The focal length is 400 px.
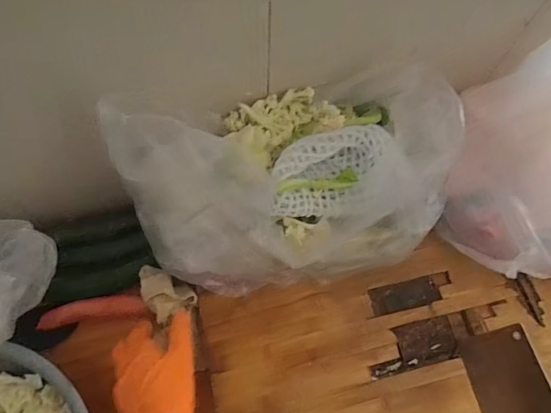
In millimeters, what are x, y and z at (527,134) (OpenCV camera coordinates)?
(350, -100, 554)

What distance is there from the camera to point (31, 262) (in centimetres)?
48.7

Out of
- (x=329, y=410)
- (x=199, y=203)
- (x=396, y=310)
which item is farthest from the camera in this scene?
(x=396, y=310)

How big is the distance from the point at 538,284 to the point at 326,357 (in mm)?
350

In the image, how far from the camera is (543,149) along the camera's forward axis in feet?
1.772

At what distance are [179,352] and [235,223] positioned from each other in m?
0.170

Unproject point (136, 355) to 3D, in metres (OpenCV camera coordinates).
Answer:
(-0.171, 0.183, 0.488)

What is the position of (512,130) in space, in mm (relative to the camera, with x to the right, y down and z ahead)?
(337, -108, 566)

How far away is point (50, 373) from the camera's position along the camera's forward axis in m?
0.496

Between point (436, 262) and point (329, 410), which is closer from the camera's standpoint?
point (329, 410)

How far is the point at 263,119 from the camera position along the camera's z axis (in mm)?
529

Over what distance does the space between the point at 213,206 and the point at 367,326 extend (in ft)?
0.951

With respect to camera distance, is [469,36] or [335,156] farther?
[469,36]

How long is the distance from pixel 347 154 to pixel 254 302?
252 millimetres

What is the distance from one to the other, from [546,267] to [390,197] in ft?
0.722

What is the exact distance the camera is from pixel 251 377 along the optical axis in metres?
0.545

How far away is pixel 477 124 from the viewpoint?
1.948 ft

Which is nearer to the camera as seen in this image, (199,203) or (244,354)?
(199,203)

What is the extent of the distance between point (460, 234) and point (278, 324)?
0.298m

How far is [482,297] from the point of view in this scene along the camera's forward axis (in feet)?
1.990

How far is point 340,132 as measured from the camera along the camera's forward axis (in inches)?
19.76

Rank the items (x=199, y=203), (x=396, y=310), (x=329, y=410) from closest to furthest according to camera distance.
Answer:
(x=199, y=203)
(x=329, y=410)
(x=396, y=310)

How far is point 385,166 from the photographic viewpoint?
0.527 metres
